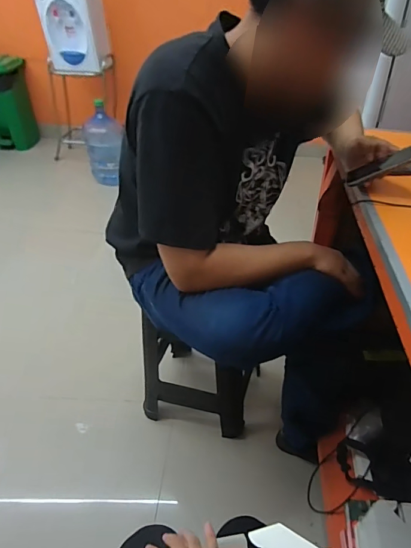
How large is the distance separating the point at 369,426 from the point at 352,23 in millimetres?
930

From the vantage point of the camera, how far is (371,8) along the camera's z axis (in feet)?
2.33

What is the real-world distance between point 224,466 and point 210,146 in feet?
3.37

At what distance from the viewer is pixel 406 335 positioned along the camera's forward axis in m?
0.52

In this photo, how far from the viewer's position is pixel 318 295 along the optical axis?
819 mm

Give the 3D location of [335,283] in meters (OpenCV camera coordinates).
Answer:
(0.301, 0.030, 0.858)

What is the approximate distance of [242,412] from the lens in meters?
1.28

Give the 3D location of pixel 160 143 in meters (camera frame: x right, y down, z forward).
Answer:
(-0.065, -0.204, 0.729)

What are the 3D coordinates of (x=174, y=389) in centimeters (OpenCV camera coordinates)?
(-9.1, 39.4, 126.6)

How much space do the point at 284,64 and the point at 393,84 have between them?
69.1 cm

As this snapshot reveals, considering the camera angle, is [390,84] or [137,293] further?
[390,84]

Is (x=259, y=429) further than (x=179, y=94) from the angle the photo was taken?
Yes

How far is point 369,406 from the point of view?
3.432ft

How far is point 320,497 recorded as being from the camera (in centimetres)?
94.2

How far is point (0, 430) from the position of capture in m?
2.07

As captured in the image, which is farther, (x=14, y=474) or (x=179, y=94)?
(x=14, y=474)

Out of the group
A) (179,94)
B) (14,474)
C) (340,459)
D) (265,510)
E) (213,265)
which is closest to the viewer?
(179,94)

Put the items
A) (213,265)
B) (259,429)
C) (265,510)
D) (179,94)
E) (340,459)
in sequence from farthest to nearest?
(259,429)
(265,510)
(340,459)
(213,265)
(179,94)

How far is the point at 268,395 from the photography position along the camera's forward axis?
1.36 meters

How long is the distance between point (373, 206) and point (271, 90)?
0.30 m

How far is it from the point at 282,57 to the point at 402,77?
0.70 meters

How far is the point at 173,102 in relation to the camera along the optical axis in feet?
2.30

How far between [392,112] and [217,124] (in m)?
0.86
